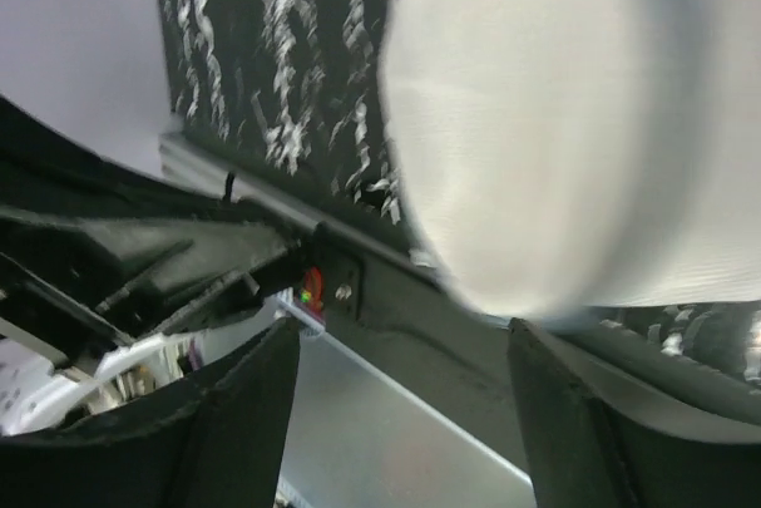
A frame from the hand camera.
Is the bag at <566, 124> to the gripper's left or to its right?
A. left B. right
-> B
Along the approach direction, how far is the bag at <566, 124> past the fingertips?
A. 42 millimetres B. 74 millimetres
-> B
